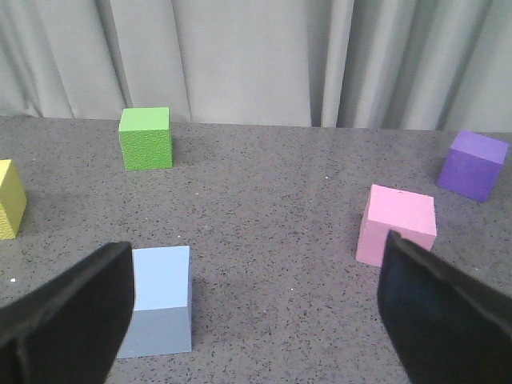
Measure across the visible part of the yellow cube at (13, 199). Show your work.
True size: about 8.2 cm
Endpoints: (13, 162), (13, 238)
Size in pixels = 238 - 162 = 76 px
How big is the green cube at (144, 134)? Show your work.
True size: about 8.2 cm
Endpoints: (144, 108), (146, 169)
Size in pixels = sqrt((146 - 144)^2 + (169 - 108)^2) = 61 px
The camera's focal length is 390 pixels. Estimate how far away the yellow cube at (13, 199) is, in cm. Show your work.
Depth = focal length * true size / size in pixels = 390 * 8.2 / 76 = 42.1 cm
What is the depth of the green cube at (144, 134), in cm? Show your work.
Depth = focal length * true size / size in pixels = 390 * 8.2 / 61 = 52.4 cm
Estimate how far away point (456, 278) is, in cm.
8.1
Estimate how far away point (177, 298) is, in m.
0.292
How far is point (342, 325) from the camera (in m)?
0.349
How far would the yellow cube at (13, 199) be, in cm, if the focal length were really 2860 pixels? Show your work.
Depth = focal length * true size / size in pixels = 2860 * 8.2 / 76 = 308.6 cm
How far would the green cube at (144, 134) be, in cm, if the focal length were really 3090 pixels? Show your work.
Depth = focal length * true size / size in pixels = 3090 * 8.2 / 61 = 415.4 cm
